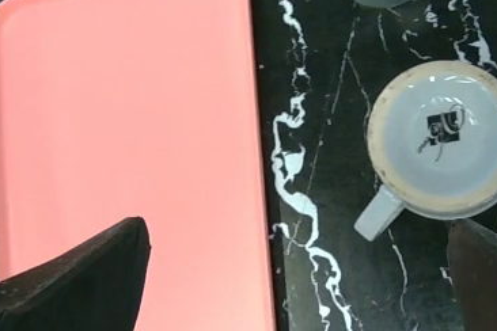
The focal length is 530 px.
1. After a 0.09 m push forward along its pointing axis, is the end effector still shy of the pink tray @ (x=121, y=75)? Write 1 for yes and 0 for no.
1
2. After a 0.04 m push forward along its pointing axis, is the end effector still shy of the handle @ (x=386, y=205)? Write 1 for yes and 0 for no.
1
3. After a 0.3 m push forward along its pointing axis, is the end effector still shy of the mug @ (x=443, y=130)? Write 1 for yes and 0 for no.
0
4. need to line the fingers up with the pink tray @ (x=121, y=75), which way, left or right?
Left.
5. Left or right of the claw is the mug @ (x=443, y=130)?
Right.
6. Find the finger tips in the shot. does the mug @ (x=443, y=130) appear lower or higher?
Higher.
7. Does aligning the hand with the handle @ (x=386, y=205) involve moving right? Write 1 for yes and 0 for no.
1
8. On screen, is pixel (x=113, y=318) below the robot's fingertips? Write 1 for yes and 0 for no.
1.
